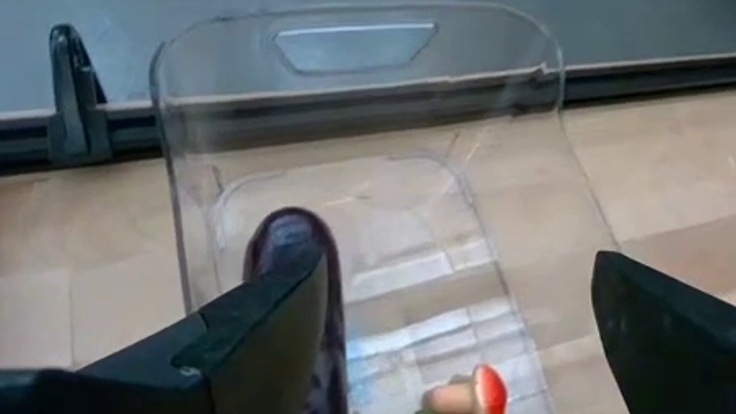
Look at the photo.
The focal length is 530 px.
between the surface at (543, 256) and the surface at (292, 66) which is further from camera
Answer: surface at (543, 256)
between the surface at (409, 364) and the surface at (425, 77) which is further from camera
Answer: surface at (425, 77)
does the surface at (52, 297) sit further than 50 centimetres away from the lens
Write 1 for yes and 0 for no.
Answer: 0
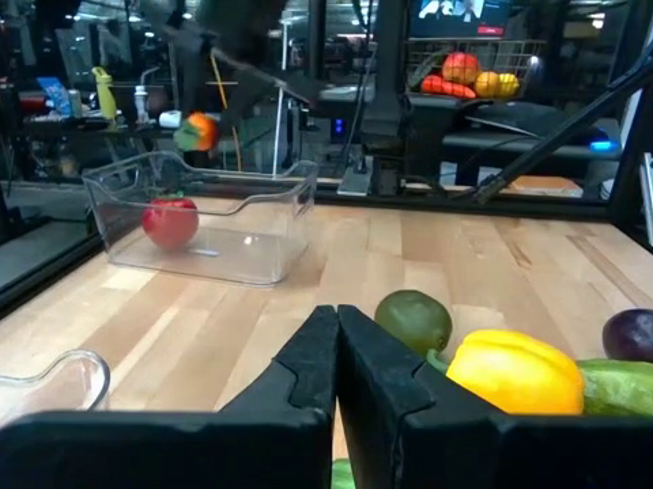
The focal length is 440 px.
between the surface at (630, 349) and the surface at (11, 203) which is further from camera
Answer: surface at (11, 203)
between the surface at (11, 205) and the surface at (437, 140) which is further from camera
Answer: surface at (11, 205)
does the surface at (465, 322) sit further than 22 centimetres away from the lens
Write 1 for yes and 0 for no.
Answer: 1
